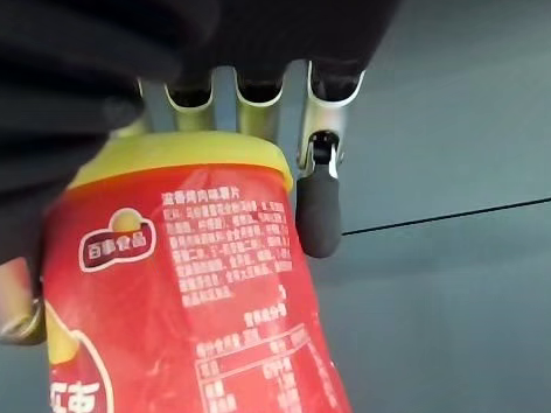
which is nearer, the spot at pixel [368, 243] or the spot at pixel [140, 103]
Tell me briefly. The spot at pixel [140, 103], I think.
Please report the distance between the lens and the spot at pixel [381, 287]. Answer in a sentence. The spot at pixel [381, 287] sits about 0.302 meters away.
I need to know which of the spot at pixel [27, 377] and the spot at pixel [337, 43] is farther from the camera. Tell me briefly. Probably the spot at pixel [27, 377].
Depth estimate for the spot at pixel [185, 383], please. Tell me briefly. Around 0.074 meters.
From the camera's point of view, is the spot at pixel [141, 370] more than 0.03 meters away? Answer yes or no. Yes.
